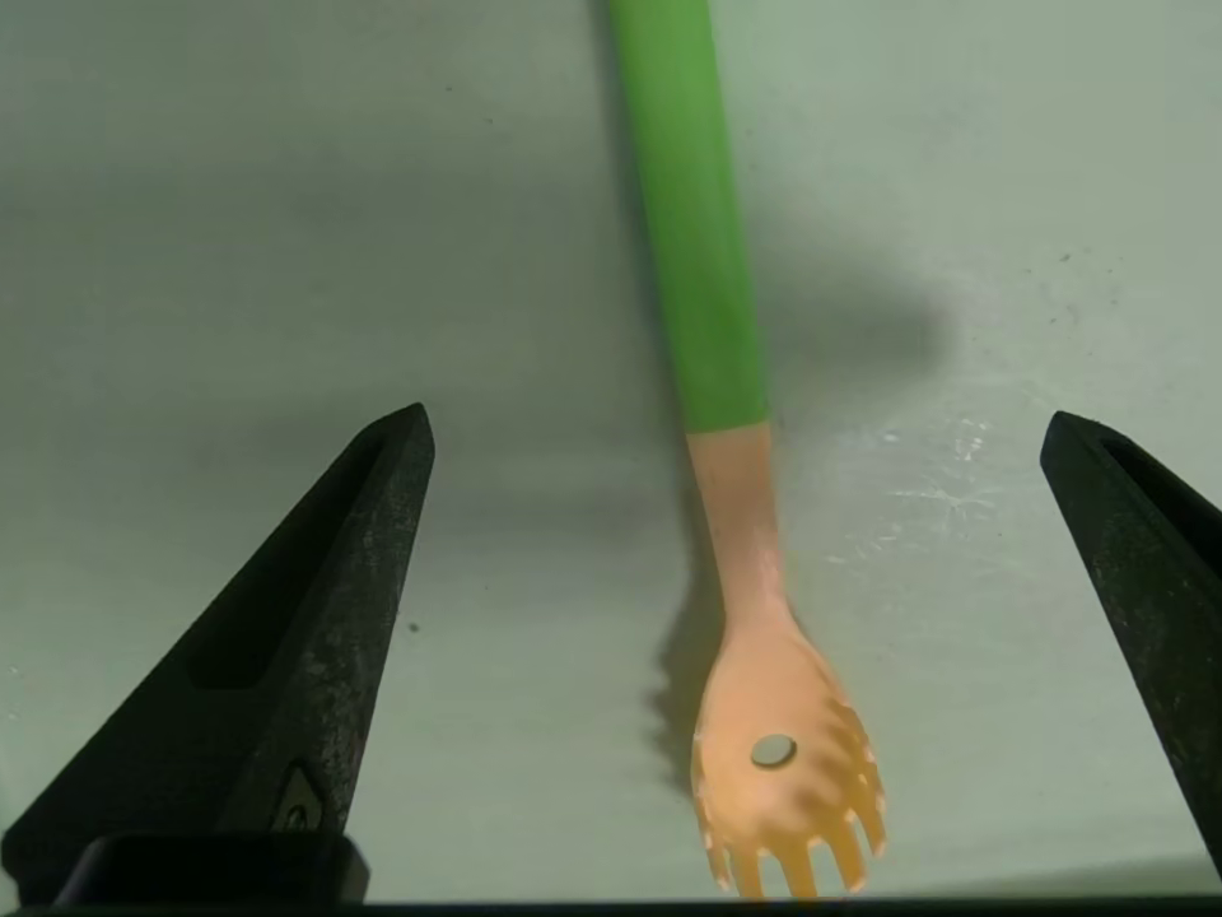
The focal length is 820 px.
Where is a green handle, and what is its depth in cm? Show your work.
Position in the image: (712, 354)
Opposite edges: (646, 218), (736, 203)
Span in the image = √((736 - 646)² + (218 - 203)²) = 91 px
Actual span ≈ 1.4 cm
Distance from the camera = focal length × actual span / span in the image = 820 × 1.4 / 91 = 12.6 cm
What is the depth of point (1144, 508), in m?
0.098
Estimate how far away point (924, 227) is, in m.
0.143
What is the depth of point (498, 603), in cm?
15.6
